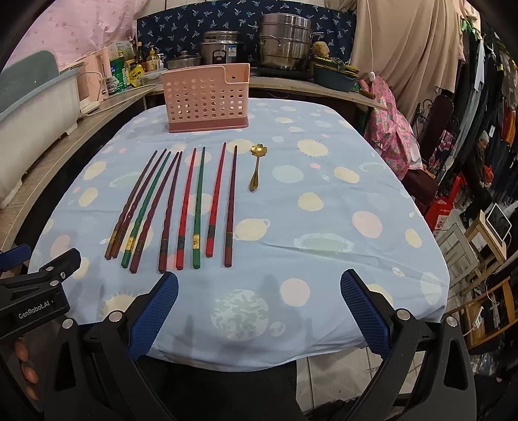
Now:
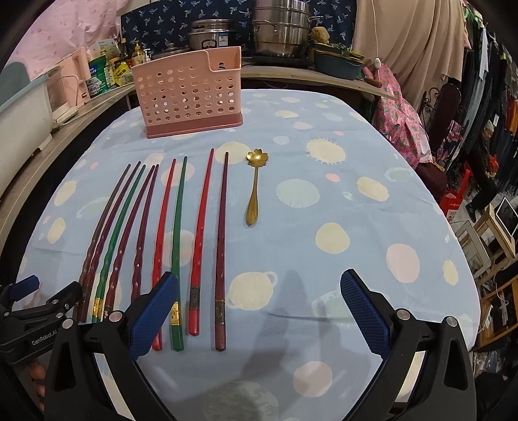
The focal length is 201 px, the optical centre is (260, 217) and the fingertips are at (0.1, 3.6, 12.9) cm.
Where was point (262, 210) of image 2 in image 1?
[260, 183]
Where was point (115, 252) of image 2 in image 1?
[149, 207]
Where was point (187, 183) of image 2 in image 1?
[206, 164]
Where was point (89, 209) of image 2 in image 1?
[122, 180]
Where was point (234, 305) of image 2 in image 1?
[239, 238]
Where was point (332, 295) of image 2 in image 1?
[308, 236]
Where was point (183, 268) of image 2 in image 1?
[203, 216]
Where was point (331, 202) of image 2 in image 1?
[312, 181]
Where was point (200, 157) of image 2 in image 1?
[215, 148]
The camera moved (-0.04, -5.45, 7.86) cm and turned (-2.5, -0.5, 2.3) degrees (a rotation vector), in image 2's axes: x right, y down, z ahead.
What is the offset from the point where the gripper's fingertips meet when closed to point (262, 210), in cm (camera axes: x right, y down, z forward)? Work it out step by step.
Match in image 1: (260, 183)
Lens distortion: small
Without the rotation = (260, 183) rotated by (2.5, 0.5, -2.3) degrees = (260, 174)
Parallax in y = 174 - 210 = -36 px
Pixels from centre = 174 - 217 = -43 px
Depth = (focal length · move down - pixels from centre · move ahead) / parallax = (201 · (-5.45) - (-43) · 7.86) / (-36) = (-1095.45 - (-337.98)) / (-36) = -757.47 / (-36) = 21.0 cm
Right of the camera = (x - centre x) · depth / focal length = (262 - 260) · 21.0 / 201 = 0.2 cm
Down from the camera = (y - centre y) · depth / focal length = (210 - 217) · 21.0 / 201 = -0.7 cm
Offset = (right, down, depth) - fingertips = (0.2, -0.7, 21.0) - (0.1, 3.6, 12.9) = (0.1, -4.3, 8.1) cm
Would the fingertips close on that exact spot? no
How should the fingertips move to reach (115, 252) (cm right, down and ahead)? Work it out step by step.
Match in image 1: (149, 207)
Lens distortion: too large to triangulate
Estimated depth ≈ 16.8 cm
Right of the camera ≈ -15.1 cm
Down from the camera ≈ 3.7 cm
Offset = (right, down, depth) - fingertips = (-15.1, 3.7, 16.8) - (0.1, 3.6, 12.9) = (-15.2, 0.1, 3.9) cm
Would the fingertips close on that exact spot? no
